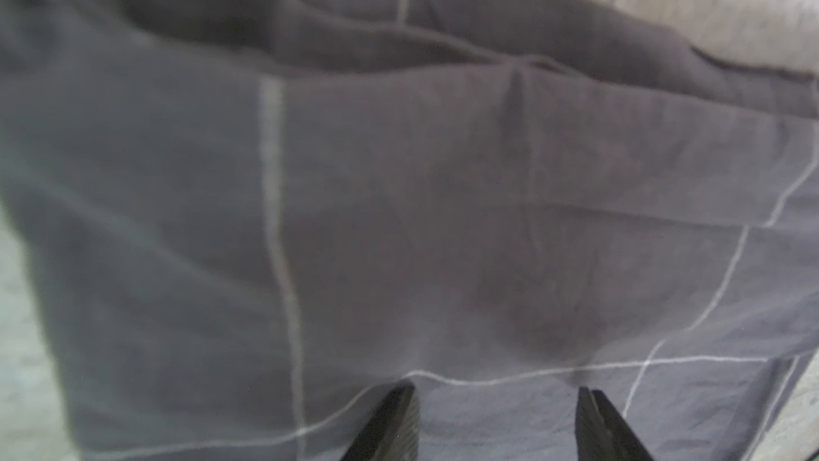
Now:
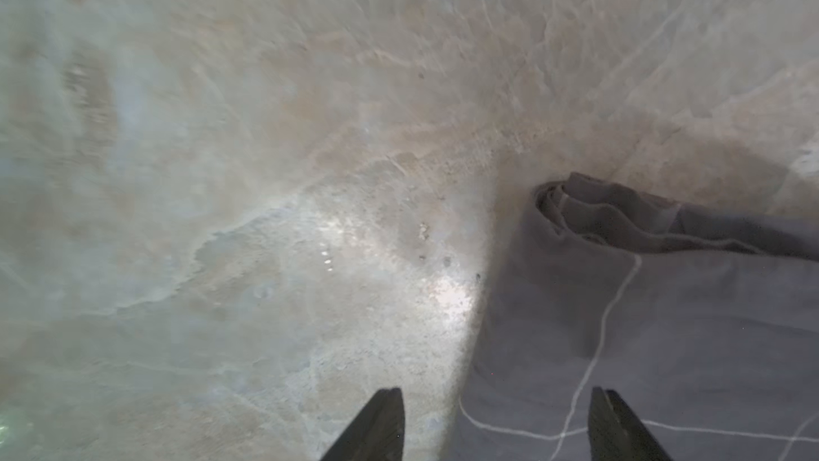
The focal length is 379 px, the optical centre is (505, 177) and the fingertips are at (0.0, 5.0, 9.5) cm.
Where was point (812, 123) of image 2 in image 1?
out of view
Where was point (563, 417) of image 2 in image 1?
[285, 407]
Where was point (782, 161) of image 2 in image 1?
out of view
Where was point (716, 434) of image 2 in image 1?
[549, 375]
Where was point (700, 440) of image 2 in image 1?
[527, 388]
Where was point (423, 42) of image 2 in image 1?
out of view
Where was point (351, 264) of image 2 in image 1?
out of view
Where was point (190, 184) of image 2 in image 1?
out of view
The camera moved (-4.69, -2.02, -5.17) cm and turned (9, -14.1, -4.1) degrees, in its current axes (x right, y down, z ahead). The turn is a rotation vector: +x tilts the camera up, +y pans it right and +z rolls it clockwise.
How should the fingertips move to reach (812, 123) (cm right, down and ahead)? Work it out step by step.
Same point in image 1: out of view, so can't triangulate
Depth by eye ≈ 11.2 cm
Right of the camera = (x - centre x) * depth / focal length = (812 - 505) * 11.2 / 379 = 9.1 cm
Down from the camera = (y - centre y) * depth / focal length = (123 - 177) * 11.2 / 379 = -1.6 cm
From the fingertips = (right, down, depth) - fingertips = (9.1, -1.6, 11.2) - (0.0, 5.0, 9.5) = (9.1, -6.6, 1.7) cm
If I closed now, would that point be between the fingertips? no
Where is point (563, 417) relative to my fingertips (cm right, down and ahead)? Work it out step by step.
Same point in image 1: (285, 407)
Lens distortion: small
Corrected for the turn = (285, 407) rotated by (-9, 14.1, 4.1) degrees = (363, 451)
Shift in x = 363 - 563 = -200 px
Pixels from centre = 363 - 505 = -142 px
Depth = (focal length * move right - pixels from centre * move ahead) / shift = (379 * (-4.69) - (-142) * (-5.17)) / (-200) = (-1777.51 - 734.14) / (-200) = -2511.65 / (-200) = 12.6 cm
Right of the camera ≈ 1.9 cm
Down from the camera ≈ 7.5 cm
From the fingertips = (right, down, depth) - fingertips = (1.9, 7.5, 12.6) - (0.0, 5.0, 9.5) = (1.9, 2.5, 3.1) cm
If I closed now, would that point be between the fingertips? no
